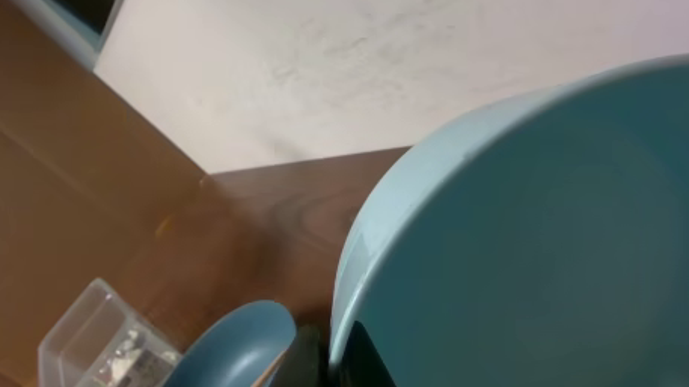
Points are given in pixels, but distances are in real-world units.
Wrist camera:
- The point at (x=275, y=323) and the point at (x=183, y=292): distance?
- About 37.8 centimetres.
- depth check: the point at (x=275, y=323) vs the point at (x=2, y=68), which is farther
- The point at (x=2, y=68).
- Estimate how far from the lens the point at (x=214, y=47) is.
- About 64.5 centimetres.
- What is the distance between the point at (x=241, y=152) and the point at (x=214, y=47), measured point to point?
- About 30.5 centimetres.
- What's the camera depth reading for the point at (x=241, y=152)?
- About 92.6 centimetres.
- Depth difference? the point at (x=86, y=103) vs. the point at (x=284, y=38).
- About 49.9 centimetres.
